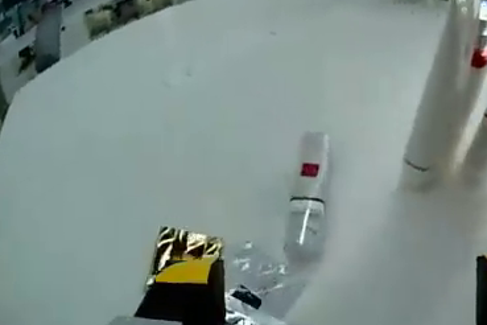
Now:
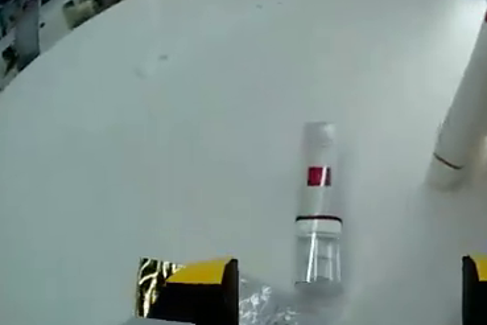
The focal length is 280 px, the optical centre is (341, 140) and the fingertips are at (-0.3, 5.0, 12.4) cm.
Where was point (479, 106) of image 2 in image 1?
[434, 117]
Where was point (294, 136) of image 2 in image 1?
[295, 143]
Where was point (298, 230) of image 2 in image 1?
[292, 207]
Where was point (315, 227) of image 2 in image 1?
[308, 205]
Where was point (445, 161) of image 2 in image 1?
[412, 164]
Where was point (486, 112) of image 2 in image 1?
[441, 124]
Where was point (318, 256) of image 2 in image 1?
[308, 227]
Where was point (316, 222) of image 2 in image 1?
[309, 202]
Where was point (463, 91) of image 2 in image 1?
[424, 106]
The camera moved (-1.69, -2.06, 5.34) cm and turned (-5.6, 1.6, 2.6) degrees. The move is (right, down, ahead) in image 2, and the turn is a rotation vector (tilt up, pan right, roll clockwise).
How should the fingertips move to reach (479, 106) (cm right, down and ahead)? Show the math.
Same point in image 1: (434, 117)
Lens distortion: too large to triangulate
Depth by eye: about 14.4 cm
Right of the camera: about 7.8 cm
Down from the camera: about -1.9 cm
From the fingertips = (right, down, depth) - fingertips = (7.8, -1.9, 14.4) - (-0.3, 5.0, 12.4) = (8.1, -6.9, 2.0) cm
Between the fingers? no
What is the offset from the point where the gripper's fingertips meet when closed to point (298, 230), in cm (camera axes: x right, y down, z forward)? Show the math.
Same point in image 1: (292, 207)
Lens distortion: small
Corrected for the turn = (292, 207) rotated by (5.6, -1.6, -2.6) degrees = (287, 181)
Disparity in y = 181 - 230 = -49 px
Pixels from centre = 181 - 140 = 41 px
Depth = (focal length * move down - pixels from centre * move ahead) / disparity = (280 * (-2.06) - 41 * 5.34) / (-49) = (-576.8 - 218.94) / (-49) = -795.74 / (-49) = 16.2 cm
Right of the camera: about -2.6 cm
Down from the camera: about 5.4 cm
From the fingertips = (right, down, depth) - fingertips = (-2.6, 5.4, 16.2) - (-0.3, 5.0, 12.4) = (-2.3, 0.4, 3.8) cm
Between the fingers? no
